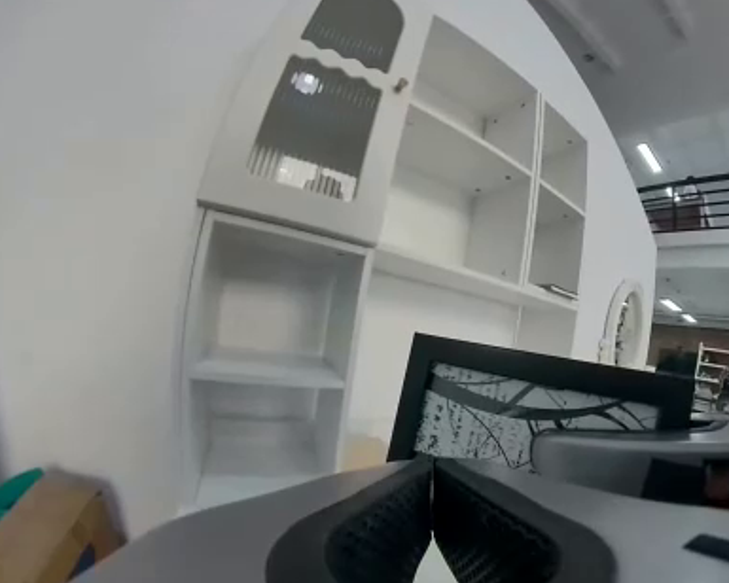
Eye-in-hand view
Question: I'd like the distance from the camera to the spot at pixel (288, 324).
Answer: I'd estimate 27.3 inches.

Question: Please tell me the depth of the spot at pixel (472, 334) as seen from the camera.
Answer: It's 34.4 inches away.

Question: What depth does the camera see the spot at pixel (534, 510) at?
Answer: Roughly 2.0 inches.

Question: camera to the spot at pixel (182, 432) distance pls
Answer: 16.1 inches or so.

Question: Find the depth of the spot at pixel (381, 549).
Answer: Estimated at 2.5 inches.

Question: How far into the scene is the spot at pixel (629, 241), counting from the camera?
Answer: 51.5 inches from the camera.

